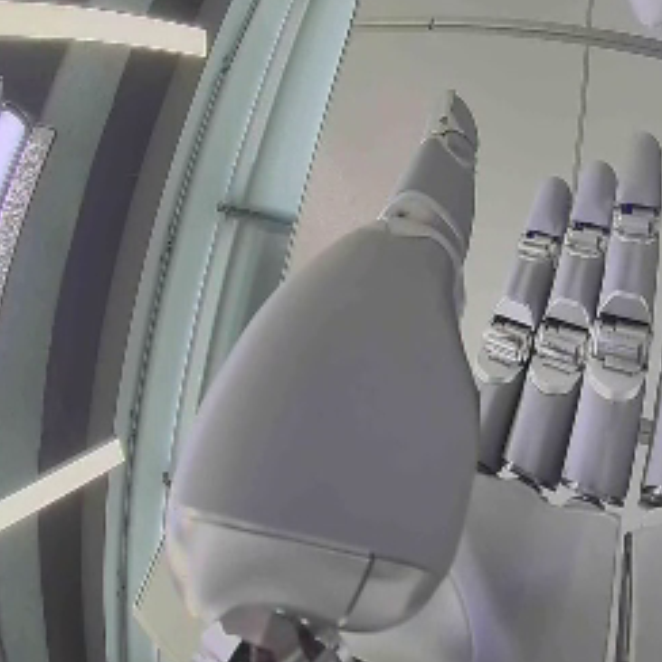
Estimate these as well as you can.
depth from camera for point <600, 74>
2.4 feet
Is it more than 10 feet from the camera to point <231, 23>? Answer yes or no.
no
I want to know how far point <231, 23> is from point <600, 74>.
6.1 feet
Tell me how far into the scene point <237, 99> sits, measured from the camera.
6.4 feet
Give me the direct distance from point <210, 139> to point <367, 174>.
3.8 feet
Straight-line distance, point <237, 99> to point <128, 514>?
6.4 feet
